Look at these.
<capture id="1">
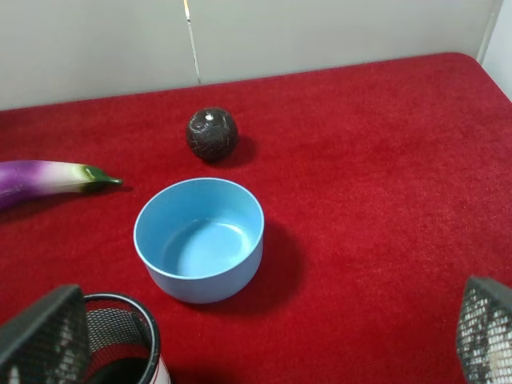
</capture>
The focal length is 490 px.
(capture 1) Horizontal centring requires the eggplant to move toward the right.
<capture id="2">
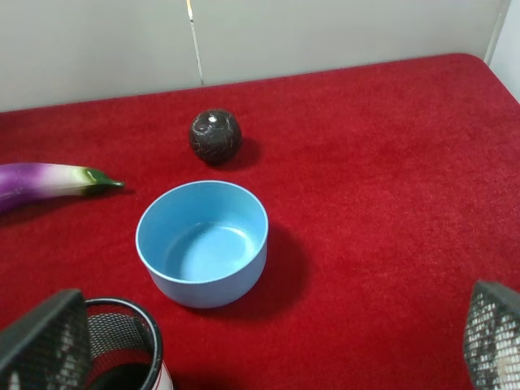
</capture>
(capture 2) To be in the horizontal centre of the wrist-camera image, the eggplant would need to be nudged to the right.
